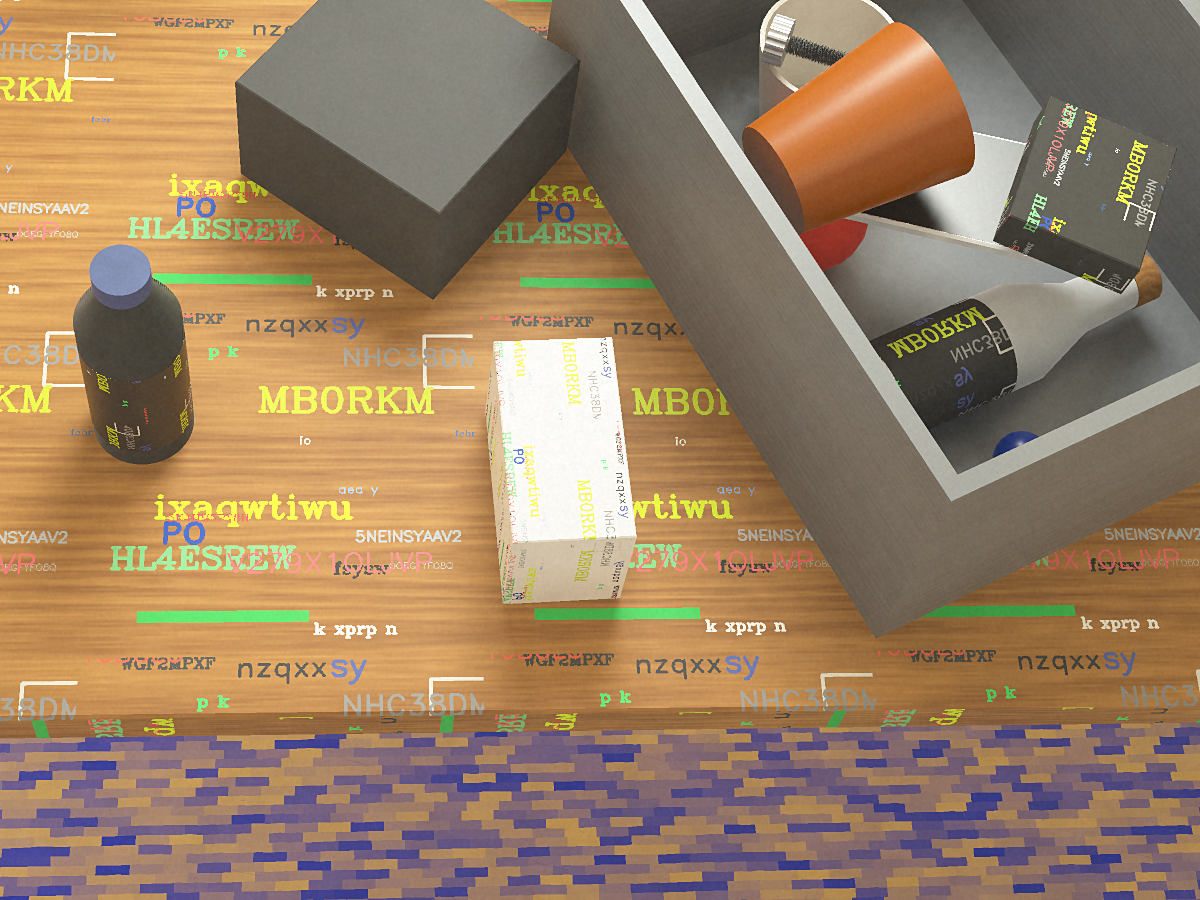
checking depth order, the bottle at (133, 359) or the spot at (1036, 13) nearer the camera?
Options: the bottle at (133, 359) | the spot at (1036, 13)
the bottle at (133, 359)

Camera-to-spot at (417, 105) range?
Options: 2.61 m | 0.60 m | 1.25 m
1.25 m

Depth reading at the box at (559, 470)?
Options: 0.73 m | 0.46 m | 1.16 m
1.16 m

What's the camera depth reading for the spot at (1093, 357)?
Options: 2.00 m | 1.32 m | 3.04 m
1.32 m

